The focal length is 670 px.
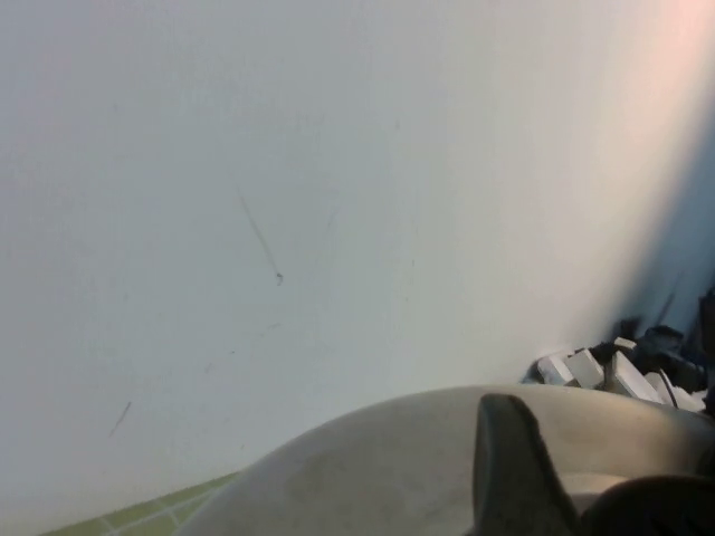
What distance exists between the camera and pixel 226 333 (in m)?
0.488

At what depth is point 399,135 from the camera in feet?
1.570

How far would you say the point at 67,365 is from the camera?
1.342 feet

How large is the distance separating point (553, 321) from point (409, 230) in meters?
0.300

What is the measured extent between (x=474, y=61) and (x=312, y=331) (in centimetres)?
23.4

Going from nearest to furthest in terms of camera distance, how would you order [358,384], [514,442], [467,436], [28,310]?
[514,442] < [467,436] < [28,310] < [358,384]

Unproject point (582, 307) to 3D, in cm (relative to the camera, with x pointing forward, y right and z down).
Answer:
(78.7, 26.6, 3.5)

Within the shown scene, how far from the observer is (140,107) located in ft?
1.192

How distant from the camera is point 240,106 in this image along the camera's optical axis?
15.53 inches

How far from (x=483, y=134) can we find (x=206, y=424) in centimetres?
31.2

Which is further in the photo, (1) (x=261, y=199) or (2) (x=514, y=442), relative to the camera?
(1) (x=261, y=199)

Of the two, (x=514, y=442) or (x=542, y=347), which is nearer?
(x=514, y=442)

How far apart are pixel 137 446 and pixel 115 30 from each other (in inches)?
11.52

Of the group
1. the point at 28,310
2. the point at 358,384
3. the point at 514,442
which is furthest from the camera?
the point at 358,384

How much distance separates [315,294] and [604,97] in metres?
0.312

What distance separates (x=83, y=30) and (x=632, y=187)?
568 millimetres

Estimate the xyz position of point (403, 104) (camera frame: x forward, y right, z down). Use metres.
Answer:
(0.463, 0.035, -0.119)

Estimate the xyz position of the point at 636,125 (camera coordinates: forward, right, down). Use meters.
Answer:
(0.648, 0.270, -0.145)

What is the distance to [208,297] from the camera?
0.463m

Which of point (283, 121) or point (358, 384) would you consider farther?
point (358, 384)

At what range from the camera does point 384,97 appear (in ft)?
1.471

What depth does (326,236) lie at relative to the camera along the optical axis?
0.488 metres

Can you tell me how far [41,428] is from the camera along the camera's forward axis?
0.418 m
